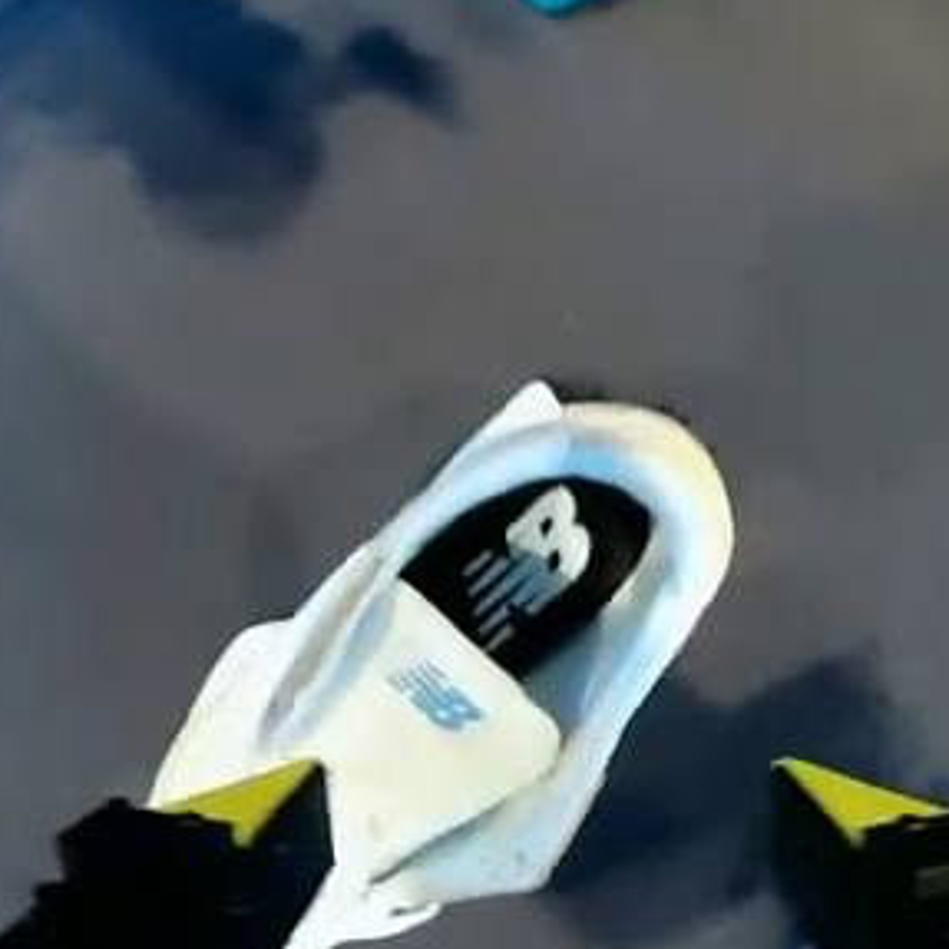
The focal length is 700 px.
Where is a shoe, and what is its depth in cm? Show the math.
Pixel: (464, 676)
Edges: (355, 552), (583, 814)
Size in the image = √((583 − 355)² + (814 − 552)²) = 347 px
Actual size ≈ 9.6 cm
Distance from the camera = focal length × actual size / size in the image = 700 × 9.6 / 347 = 19.4 cm
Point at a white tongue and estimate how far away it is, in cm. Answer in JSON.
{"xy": [428, 735], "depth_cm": 18.5}
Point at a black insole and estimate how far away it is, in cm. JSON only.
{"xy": [524, 570], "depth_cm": 23.5}
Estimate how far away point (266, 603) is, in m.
0.265
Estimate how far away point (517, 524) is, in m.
0.232
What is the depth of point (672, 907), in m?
0.296
